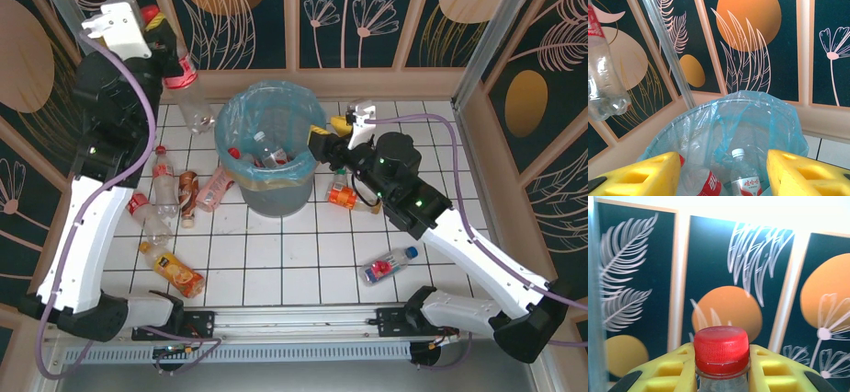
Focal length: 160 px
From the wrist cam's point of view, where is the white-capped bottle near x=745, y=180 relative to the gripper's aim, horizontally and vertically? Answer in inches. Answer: 2.2 inches to the right; 9.9 inches down
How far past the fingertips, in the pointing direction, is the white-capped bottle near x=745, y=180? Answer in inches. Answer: 6.9 inches
